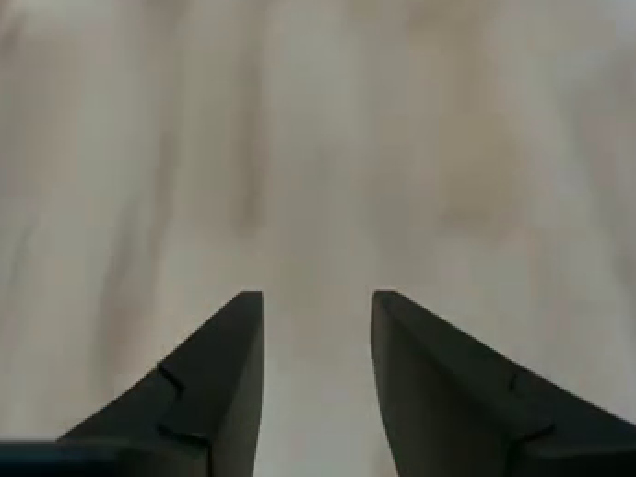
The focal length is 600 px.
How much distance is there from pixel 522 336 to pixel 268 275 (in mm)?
119

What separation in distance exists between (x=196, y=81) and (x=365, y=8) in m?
0.123

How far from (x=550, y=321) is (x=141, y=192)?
0.644ft

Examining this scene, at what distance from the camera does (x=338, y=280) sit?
267mm

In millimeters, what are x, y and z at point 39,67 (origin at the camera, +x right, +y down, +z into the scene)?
(-135, -83, 275)

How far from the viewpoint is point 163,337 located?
0.235 meters

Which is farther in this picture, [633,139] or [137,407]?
[633,139]

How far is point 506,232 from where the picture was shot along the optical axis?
304 millimetres

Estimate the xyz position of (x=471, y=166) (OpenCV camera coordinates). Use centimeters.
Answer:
(7.9, -3.8, 31.8)

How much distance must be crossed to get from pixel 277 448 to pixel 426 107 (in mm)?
196

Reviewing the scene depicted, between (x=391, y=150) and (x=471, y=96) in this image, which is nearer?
(x=391, y=150)

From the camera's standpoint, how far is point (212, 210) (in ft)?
0.871

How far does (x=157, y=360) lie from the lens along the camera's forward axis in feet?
0.756

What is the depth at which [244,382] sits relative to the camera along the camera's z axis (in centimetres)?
7.3

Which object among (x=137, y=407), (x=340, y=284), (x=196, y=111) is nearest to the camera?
(x=137, y=407)

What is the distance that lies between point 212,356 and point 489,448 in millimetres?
34

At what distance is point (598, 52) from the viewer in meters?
0.392

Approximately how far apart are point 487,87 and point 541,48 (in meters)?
0.059

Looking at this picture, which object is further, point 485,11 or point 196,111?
point 485,11

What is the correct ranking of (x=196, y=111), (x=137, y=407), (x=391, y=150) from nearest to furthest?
1. (x=137, y=407)
2. (x=196, y=111)
3. (x=391, y=150)

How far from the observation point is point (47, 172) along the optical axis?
25.2 cm

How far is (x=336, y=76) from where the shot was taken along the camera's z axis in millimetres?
323

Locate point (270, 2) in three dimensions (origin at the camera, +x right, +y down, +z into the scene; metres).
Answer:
(-0.028, -0.136, 0.336)
